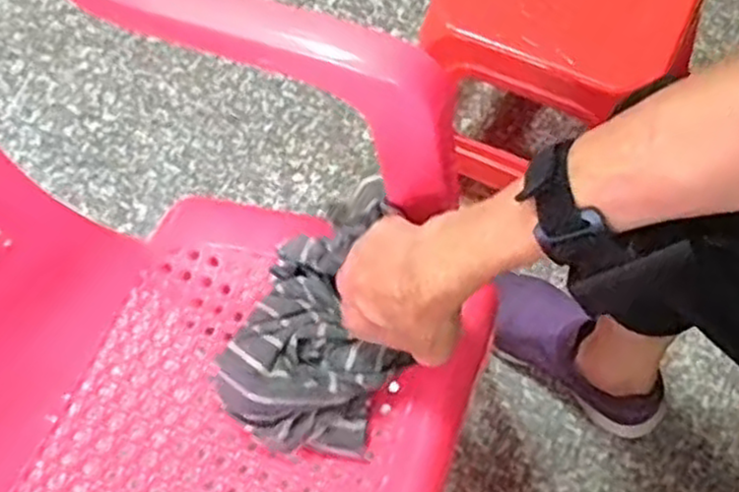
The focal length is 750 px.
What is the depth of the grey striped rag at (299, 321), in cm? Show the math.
Endpoints: (383, 183), (252, 434)
True span: about 19.8 cm
Span in pixels = sqrt((383 - 252)^2 + (434 - 183)^2) = 283 px
Distance from the camera = focal length * true span / span in pixels = 750 * 19.8 / 283 = 52.5 cm
